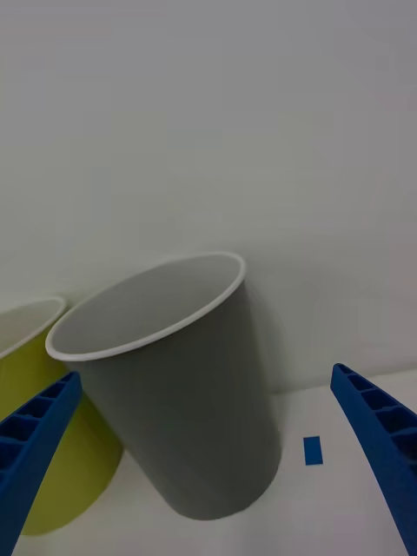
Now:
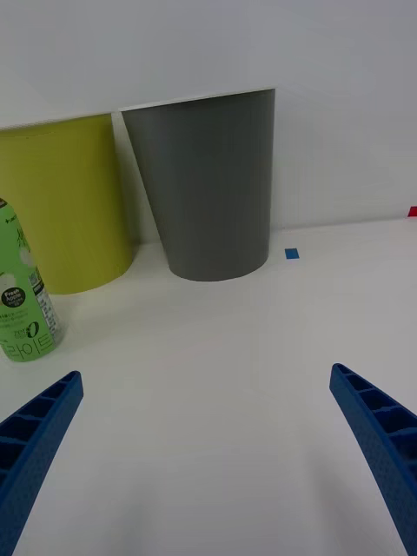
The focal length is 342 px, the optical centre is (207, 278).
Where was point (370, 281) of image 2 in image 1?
out of view
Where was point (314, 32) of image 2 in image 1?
[280, 167]
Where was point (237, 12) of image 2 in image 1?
[182, 166]
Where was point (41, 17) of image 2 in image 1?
out of view
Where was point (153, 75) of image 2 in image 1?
[103, 245]
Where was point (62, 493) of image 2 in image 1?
out of view
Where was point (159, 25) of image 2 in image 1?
[98, 196]
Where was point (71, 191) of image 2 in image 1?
hidden
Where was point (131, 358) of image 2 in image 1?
out of view
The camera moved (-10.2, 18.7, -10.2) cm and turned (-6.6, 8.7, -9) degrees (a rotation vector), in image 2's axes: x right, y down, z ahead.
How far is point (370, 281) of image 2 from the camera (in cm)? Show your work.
In image 1: out of view, so can't triangulate
Depth by eye ≈ 42.6 cm
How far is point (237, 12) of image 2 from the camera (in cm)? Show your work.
In image 1: (182, 166)
Lens distortion: too large to triangulate
Depth by eye ≈ 46.1 cm
